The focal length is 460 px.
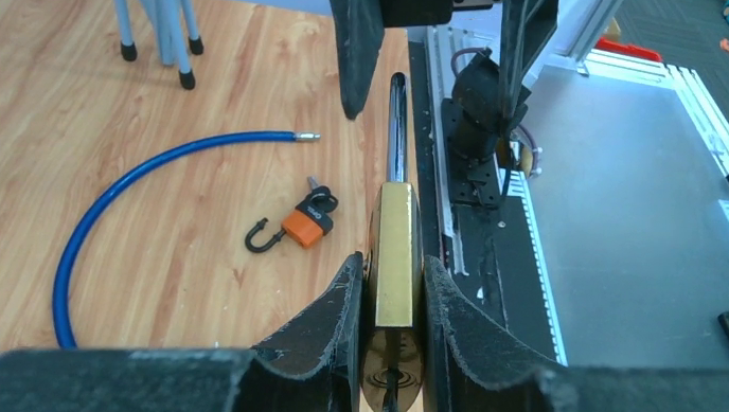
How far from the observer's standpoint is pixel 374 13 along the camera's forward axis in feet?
0.756

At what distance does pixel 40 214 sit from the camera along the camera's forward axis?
499 millimetres

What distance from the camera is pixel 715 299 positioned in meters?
0.568

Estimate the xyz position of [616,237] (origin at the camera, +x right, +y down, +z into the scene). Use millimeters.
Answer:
(347, 44, 605)

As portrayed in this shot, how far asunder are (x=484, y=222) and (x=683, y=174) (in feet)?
1.307

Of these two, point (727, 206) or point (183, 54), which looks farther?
point (727, 206)

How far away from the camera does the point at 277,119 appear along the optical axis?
0.635 meters

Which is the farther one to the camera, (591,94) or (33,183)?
(591,94)

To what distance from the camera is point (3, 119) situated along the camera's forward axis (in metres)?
0.564

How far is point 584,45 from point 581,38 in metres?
0.013

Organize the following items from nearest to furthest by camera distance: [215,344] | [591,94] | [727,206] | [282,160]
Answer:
[215,344], [282,160], [727,206], [591,94]

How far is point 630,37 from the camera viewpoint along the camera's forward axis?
2660 millimetres

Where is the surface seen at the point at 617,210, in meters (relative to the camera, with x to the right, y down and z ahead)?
(0.367, 0.006, 0.637)

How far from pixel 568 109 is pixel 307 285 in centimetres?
54.7

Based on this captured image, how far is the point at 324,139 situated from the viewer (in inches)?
24.70

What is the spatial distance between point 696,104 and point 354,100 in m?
0.928

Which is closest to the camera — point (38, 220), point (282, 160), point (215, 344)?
point (215, 344)

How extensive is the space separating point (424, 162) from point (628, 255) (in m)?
0.305

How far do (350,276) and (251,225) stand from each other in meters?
0.429

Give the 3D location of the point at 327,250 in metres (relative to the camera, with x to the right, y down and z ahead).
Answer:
(-0.040, 0.051, 0.526)

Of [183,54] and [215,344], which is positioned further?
[183,54]

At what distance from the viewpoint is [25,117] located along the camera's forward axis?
1.873ft

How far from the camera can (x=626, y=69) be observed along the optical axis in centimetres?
87.1
